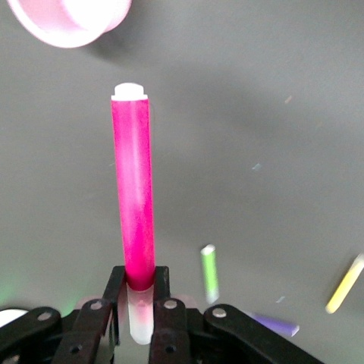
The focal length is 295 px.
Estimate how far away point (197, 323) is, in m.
0.113
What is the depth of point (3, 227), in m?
0.508
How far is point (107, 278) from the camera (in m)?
0.557
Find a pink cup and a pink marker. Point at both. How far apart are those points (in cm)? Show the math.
Pink cup: at (71, 20), depth ≈ 32.2 cm
Pink marker: at (134, 197), depth ≈ 12.7 cm
Difference across the image ≈ 20.6 cm
Depth difference = 32.2 − 12.7 = 19.5 cm
Straight-line distance = √(difference across the image² + depth difference²) = √(20.6² + 19.5²) = 28.4 cm
